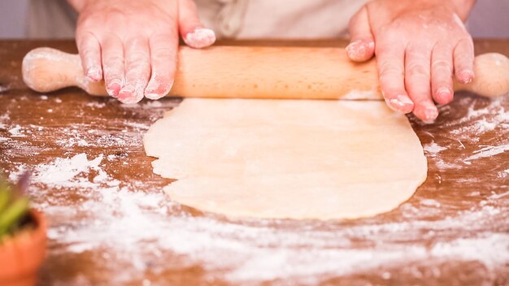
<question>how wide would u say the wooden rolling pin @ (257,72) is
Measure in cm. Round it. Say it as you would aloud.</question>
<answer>Four centimetres.</answer>
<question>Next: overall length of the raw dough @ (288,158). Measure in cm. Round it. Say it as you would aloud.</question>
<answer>Twenty-two centimetres.</answer>
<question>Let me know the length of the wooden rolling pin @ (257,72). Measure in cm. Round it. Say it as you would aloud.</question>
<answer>Forty-three centimetres.</answer>
